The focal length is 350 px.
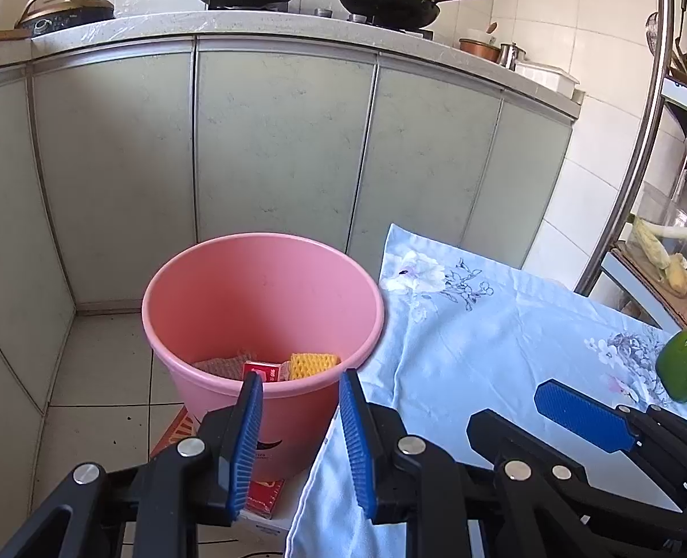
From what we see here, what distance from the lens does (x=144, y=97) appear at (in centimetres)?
56.8

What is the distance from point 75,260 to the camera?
27.81 inches

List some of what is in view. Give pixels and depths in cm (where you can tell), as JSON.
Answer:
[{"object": "black frying pan", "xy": [389, 6], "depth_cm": 77.0}, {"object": "small red box", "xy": [263, 371]}, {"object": "yellow foam net", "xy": [314, 362]}, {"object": "speckled counter", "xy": [248, 24], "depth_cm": 54.8}, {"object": "pinkish mesh scrap", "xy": [220, 365]}, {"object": "red carton", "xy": [266, 494], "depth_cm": 37.0}]

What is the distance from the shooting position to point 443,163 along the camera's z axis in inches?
35.61

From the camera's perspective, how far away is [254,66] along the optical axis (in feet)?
2.018

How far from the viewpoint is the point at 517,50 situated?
100.0cm

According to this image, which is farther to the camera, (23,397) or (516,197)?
(516,197)

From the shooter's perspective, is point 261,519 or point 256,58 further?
point 256,58

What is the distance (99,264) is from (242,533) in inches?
27.90

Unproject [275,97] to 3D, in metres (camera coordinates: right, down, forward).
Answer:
(-0.134, -0.388, 0.672)

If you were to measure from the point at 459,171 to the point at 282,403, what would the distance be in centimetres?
88.1

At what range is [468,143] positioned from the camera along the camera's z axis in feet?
2.915

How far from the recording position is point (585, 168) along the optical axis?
0.954 meters

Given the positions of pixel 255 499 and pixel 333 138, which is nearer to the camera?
pixel 255 499

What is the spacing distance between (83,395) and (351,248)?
0.800 meters

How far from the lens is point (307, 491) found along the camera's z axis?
17.8 centimetres

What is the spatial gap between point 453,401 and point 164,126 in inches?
28.16

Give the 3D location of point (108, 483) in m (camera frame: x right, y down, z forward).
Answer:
(-0.052, 0.047, 0.057)
